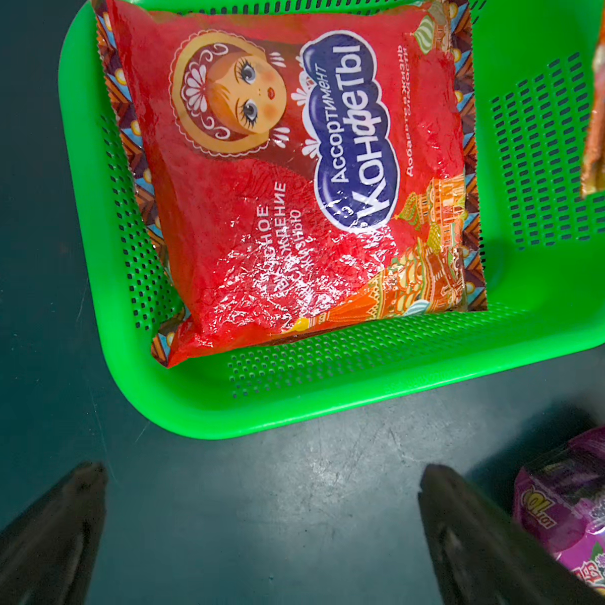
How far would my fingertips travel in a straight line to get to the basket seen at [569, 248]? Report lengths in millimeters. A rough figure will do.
Something like 310 mm.
